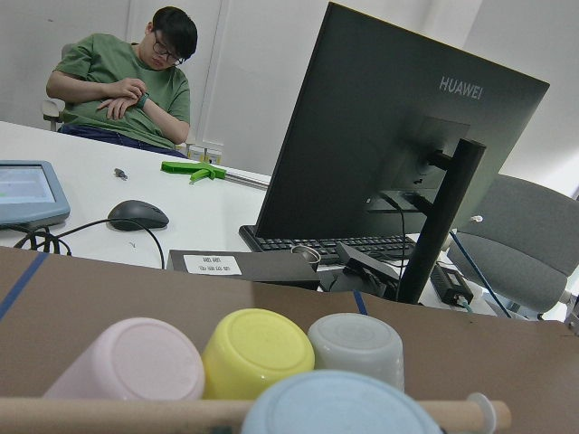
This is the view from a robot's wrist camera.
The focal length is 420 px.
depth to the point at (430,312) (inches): 24
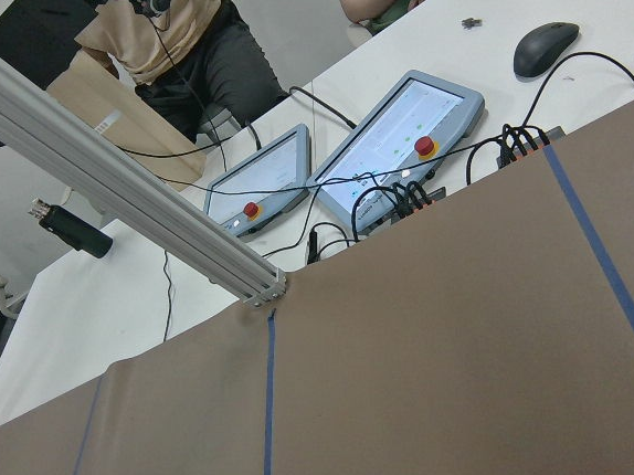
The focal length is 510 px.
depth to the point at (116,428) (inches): 31
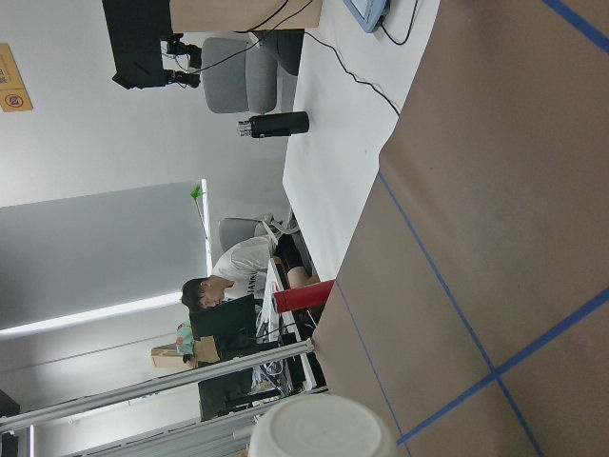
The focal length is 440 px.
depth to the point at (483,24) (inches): 20
